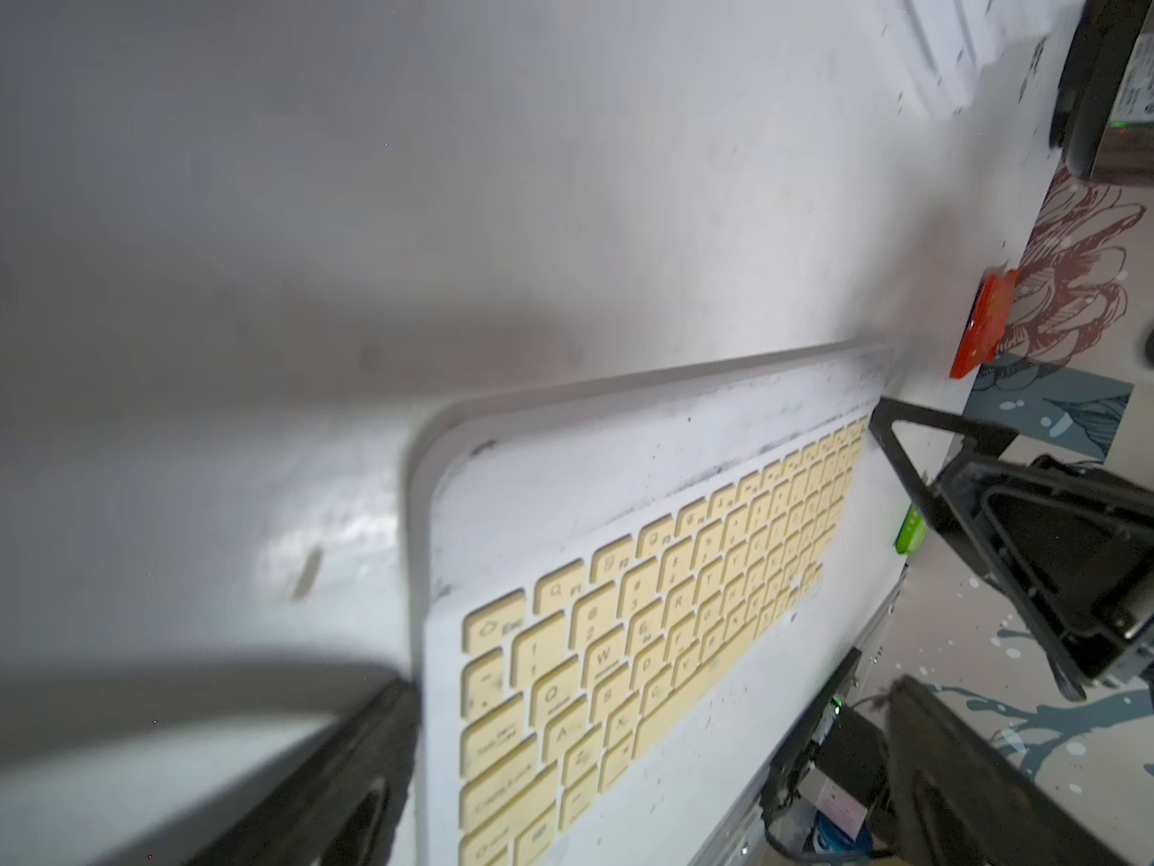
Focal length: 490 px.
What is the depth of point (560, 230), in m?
0.086
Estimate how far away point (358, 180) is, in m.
0.062
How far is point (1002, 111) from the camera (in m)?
0.284
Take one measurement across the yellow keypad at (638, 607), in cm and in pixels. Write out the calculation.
Real size ≈ 16.6 cm
Edge pixels: (459, 780), (818, 435)
Size in pixels = √((818 − 459)² + (780 − 435)²) = 498 px
